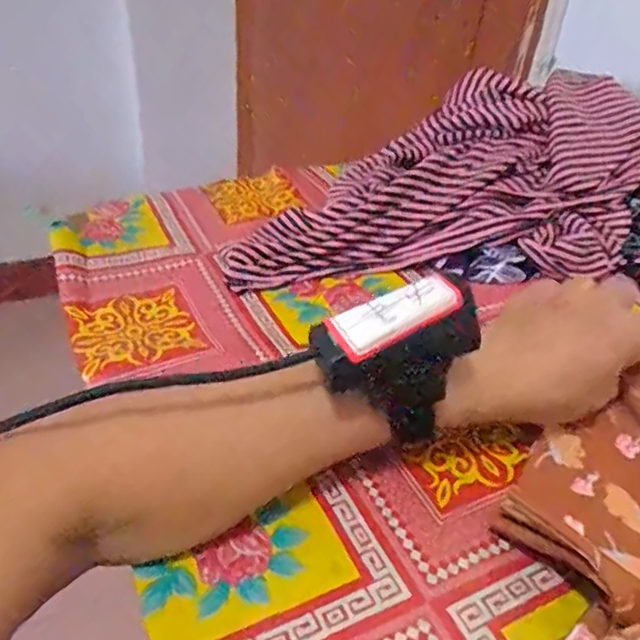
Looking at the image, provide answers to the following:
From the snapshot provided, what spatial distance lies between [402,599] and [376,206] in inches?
11.61

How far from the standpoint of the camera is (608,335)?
1.084ft

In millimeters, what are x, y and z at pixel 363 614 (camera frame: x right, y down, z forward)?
(19, 129, 263)

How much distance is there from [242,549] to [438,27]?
2.365ft

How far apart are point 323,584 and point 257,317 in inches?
8.28

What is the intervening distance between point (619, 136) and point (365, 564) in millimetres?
414

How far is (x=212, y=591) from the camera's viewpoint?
0.265m

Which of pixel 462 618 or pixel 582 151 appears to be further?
pixel 582 151

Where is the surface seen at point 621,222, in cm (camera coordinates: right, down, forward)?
(23.5, -7.6, 48.3)

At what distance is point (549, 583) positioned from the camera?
279mm

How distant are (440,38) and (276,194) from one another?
15.38 inches

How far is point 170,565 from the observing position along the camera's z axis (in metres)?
0.274

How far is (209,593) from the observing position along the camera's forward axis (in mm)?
264

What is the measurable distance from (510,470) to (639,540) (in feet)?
0.218

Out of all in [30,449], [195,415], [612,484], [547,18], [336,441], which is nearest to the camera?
[30,449]

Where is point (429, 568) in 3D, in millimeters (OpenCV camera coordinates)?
(51, 116, 282)

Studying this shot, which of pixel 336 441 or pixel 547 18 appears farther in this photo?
pixel 547 18

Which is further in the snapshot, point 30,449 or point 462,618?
point 462,618

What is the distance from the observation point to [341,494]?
0.312 m

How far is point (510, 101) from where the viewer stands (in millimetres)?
513

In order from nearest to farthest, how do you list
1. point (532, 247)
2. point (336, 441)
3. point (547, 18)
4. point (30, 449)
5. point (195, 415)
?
point (30, 449)
point (195, 415)
point (336, 441)
point (532, 247)
point (547, 18)

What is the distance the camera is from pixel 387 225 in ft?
1.552

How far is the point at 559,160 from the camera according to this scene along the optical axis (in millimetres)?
490
